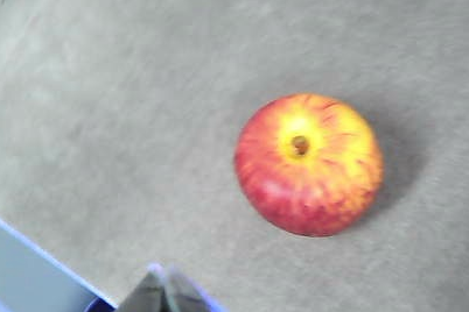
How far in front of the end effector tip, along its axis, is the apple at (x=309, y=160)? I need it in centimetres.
12.3

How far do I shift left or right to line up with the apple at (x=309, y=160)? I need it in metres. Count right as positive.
0.070

